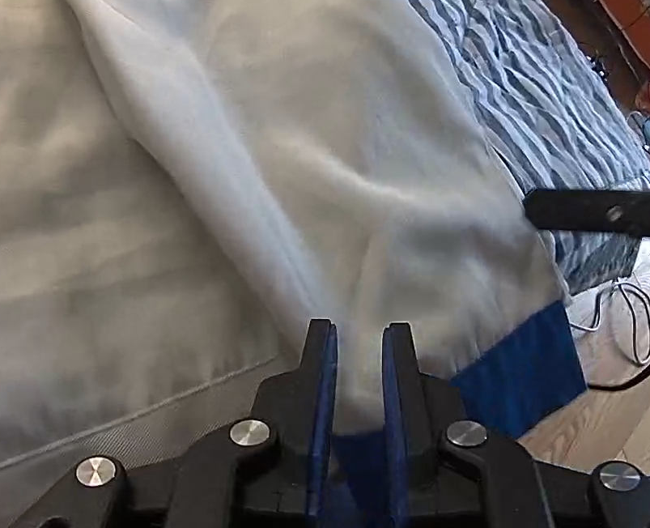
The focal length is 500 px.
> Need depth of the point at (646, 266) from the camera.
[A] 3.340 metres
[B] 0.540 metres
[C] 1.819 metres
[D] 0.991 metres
[D]
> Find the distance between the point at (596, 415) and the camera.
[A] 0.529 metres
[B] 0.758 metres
[B]
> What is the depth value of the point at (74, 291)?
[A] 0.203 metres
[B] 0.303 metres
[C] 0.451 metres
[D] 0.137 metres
[D]
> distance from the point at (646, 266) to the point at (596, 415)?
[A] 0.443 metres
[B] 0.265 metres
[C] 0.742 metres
[A]
